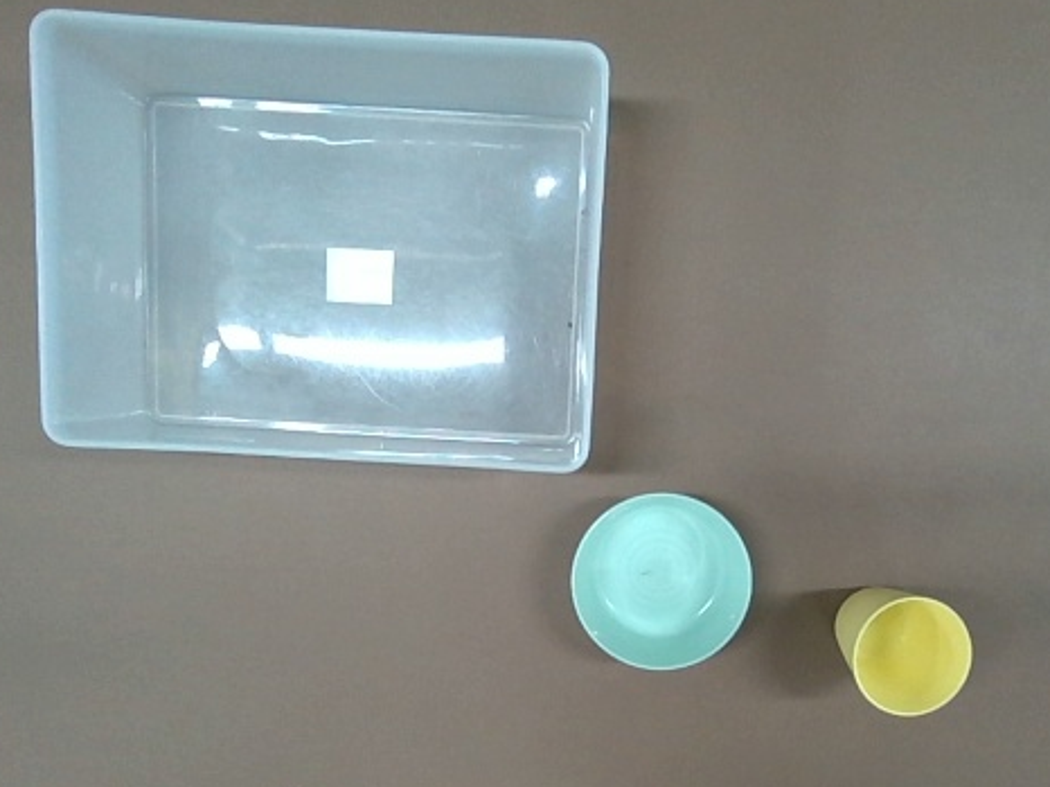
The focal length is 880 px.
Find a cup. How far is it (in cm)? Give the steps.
Position in the image: (909, 652)
Opposite edges: (841, 652), (972, 652)
Size in the image = 972 − 841 = 131 px
True size ≈ 8.2 cm
Distance from the camera = focal length × true size / size in the image = 880 × 8.2 / 131 = 55.1 cm
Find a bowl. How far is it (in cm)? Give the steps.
Position in the image: (661, 580)
Opposite edges: (571, 581), (753, 581)
Size in the image = 753 − 571 = 182 px
True size ≈ 12.7 cm
Distance from the camera = focal length × true size / size in the image = 880 × 12.7 / 182 = 61.4 cm
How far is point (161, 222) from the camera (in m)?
0.589
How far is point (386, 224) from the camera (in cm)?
59.1
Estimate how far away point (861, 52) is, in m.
0.581
